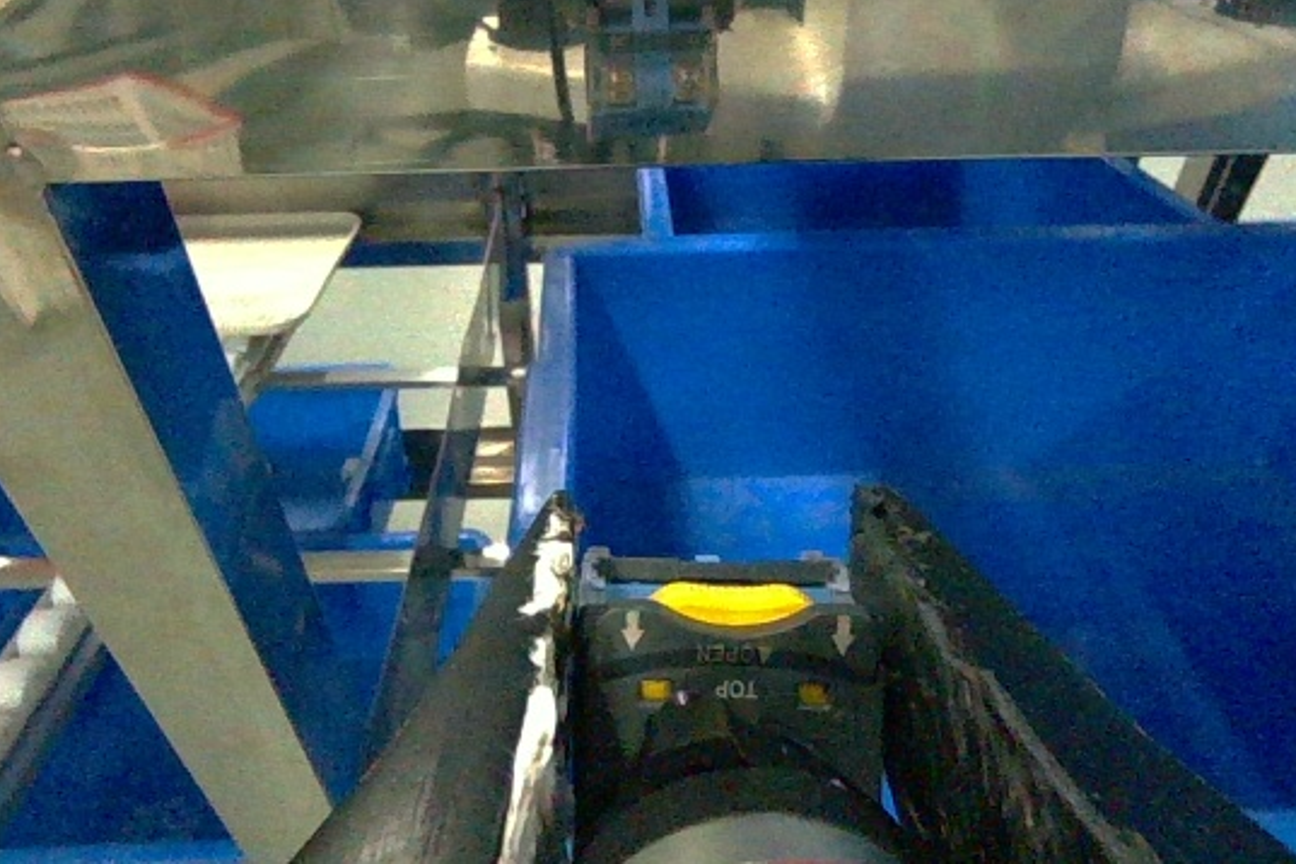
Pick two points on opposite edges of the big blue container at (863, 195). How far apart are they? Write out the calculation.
Actual size ≈ 35.8 cm
Endpoints: (640, 201), (1166, 189)
Size in the image = √((1166 - 640)² + (201 - 189)²) = 526 px
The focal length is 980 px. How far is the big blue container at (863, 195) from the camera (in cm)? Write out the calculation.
Distance = focal length × actual size / size in the image = 980 × 35.8 / 526 = 66.7 cm
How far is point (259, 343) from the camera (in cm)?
85.3
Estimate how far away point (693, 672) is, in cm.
8.3
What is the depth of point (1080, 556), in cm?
55.8
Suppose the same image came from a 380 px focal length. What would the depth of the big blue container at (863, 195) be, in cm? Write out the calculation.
Distance = focal length × actual size / size in the image = 380 × 35.8 / 526 = 25.9 cm
